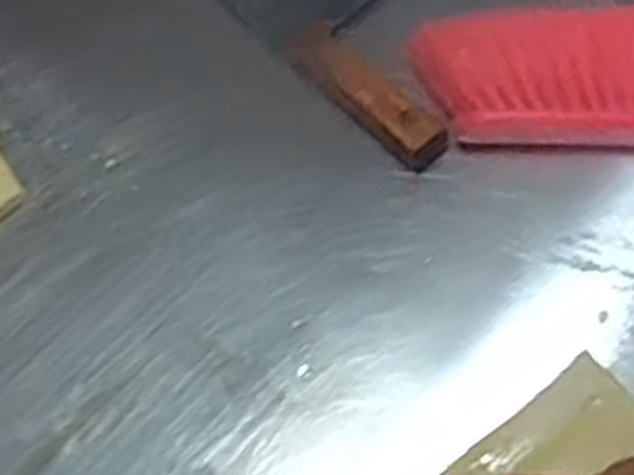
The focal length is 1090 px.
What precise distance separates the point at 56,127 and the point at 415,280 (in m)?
0.242

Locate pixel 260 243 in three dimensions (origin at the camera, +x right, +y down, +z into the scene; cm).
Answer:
(-3.2, 0.3, 65.8)

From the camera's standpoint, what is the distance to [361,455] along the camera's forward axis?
23.91 inches

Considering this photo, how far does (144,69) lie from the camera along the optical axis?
70.3 cm

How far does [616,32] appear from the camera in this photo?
0.620 m

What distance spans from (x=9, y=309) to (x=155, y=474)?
132 mm

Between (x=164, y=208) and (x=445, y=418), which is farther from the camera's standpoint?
(x=164, y=208)

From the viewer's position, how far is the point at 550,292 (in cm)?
62.4

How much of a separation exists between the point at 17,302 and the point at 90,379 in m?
0.065

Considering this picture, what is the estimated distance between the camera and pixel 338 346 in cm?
62.9

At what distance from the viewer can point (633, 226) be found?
62.8 cm

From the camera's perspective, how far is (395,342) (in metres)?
0.624

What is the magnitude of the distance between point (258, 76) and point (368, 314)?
0.169 meters

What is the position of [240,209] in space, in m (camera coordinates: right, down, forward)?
(-0.044, -0.017, 0.666)

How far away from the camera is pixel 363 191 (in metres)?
0.659

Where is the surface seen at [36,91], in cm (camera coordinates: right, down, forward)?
(-17.1, -9.2, 70.7)

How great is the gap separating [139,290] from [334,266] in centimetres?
11.3

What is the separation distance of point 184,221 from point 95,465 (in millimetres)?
144

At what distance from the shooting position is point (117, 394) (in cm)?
64.2
